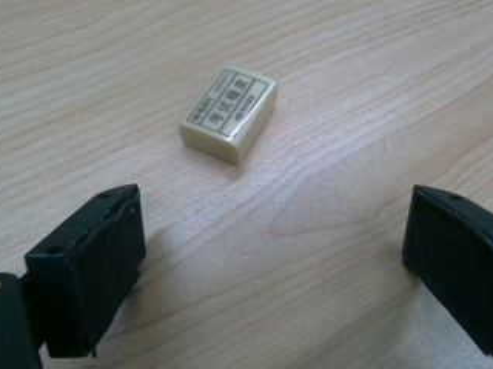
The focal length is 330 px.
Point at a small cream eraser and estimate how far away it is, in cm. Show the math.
Location: (222, 123)
Edges: (204, 151), (254, 73)
Apparent size = √((254 − 204)² + (151 − 73)²) = 93 px
True size ≈ 3.4 cm
Depth = focal length × true size / apparent size = 330 × 3.4 / 93 = 12.1 cm
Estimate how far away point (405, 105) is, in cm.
13.2
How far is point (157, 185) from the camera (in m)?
0.11
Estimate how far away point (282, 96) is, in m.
0.13
